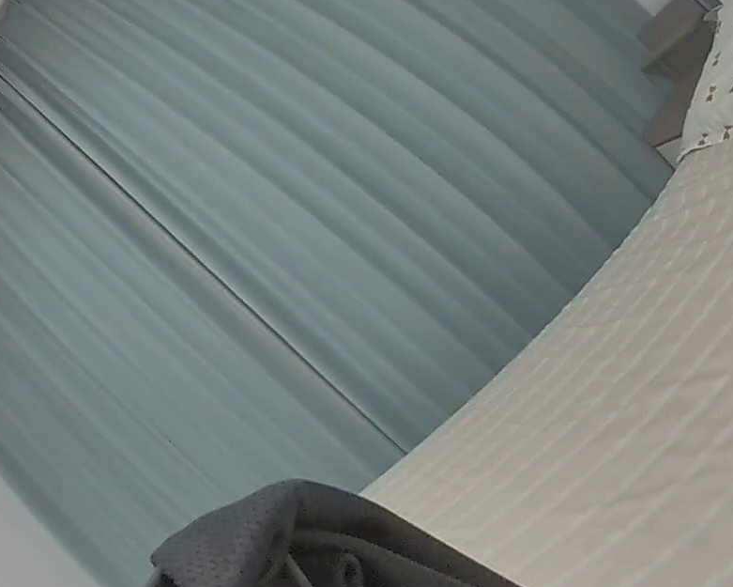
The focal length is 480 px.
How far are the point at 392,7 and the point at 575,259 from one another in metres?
1.030

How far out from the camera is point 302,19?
1.590 metres

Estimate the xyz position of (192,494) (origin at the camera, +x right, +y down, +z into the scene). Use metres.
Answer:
(-0.696, 0.859, 1.873)

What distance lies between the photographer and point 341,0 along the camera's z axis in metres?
1.576

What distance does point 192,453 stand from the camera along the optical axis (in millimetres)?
1840

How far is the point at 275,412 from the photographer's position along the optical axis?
1787 millimetres

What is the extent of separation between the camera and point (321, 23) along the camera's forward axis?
62.57 inches

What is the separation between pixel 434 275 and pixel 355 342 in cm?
35.2

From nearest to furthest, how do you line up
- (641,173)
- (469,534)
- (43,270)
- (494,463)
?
1. (469,534)
2. (494,463)
3. (641,173)
4. (43,270)

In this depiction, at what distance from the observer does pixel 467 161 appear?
162.4 cm

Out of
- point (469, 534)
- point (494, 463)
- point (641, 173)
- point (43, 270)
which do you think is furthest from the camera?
point (43, 270)

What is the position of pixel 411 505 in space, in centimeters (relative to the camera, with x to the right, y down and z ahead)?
(12.2, 48.6, 110.8)

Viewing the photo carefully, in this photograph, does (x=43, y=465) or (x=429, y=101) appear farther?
(x=43, y=465)

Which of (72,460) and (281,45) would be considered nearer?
(281,45)

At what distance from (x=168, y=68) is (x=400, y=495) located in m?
1.649

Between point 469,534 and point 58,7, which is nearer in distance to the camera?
point 469,534

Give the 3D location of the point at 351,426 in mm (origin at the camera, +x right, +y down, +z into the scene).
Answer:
(-43, 483, 1769)

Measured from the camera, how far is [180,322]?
5.792 feet

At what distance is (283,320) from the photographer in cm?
173.4

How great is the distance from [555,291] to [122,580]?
230.3 cm

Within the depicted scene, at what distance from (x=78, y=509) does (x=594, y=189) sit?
2.545m

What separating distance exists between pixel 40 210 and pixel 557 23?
212.4 cm

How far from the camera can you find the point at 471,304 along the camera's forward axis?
1.683 m
